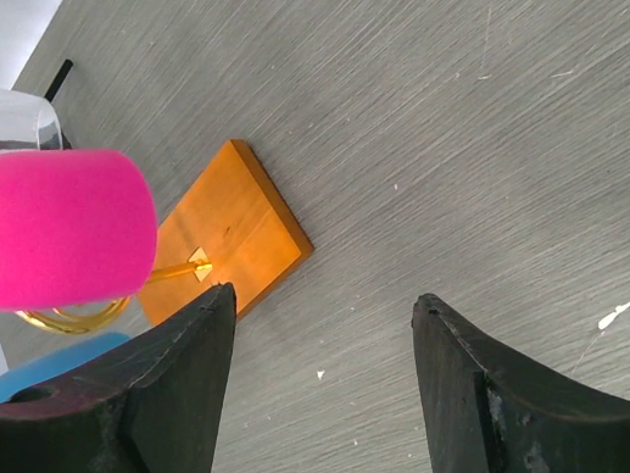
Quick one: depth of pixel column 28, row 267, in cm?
I'd estimate 23.1cm.
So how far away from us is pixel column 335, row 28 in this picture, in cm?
It's about 40.3cm away.
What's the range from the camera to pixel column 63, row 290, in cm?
24.7cm from the camera.
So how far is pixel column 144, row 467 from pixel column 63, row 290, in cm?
It's about 19.1cm.
